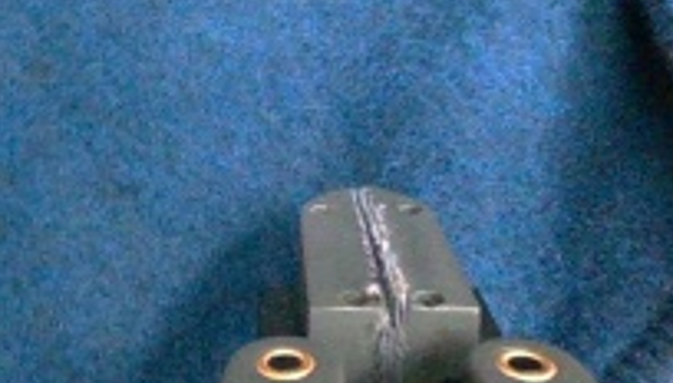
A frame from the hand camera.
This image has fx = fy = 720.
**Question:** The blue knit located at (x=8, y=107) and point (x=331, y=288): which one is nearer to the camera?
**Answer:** Point (x=331, y=288).

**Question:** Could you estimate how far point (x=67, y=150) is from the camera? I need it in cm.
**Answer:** 10.3 cm.

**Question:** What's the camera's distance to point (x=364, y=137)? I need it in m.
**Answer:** 0.118 m.

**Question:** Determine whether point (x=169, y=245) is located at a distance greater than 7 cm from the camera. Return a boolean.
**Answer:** True

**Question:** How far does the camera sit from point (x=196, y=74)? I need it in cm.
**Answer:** 11.3 cm.

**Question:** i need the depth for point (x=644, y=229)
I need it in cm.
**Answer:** 12.0 cm.

